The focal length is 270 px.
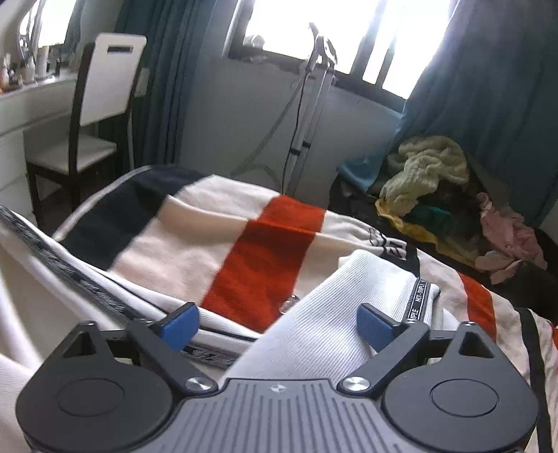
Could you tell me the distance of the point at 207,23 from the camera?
3.681 ft

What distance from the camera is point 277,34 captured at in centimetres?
129.2

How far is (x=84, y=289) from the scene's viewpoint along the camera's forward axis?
178 mm

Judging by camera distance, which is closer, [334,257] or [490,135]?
[334,257]

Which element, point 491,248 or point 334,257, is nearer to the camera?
point 334,257

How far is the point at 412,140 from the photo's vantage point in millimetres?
1197

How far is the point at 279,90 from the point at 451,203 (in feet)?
3.394

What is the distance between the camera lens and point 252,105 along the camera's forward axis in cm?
137.8

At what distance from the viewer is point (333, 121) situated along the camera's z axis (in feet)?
4.447

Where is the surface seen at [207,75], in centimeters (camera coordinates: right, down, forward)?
(-40.9, -88.0, 133.7)

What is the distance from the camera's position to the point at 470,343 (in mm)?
75

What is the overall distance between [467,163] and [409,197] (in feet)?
1.586

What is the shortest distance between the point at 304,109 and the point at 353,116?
272 millimetres

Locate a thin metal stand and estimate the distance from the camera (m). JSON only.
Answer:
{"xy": [312, 110], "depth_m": 1.277}

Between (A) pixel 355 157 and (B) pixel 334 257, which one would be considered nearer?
(B) pixel 334 257

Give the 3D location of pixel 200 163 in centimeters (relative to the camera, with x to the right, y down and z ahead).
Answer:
(-49.0, -39.5, 159.7)

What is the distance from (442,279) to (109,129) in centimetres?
157.9

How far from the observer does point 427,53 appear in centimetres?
114.1

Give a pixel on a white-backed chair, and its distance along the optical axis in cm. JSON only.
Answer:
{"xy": [95, 110], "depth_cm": 79.2}
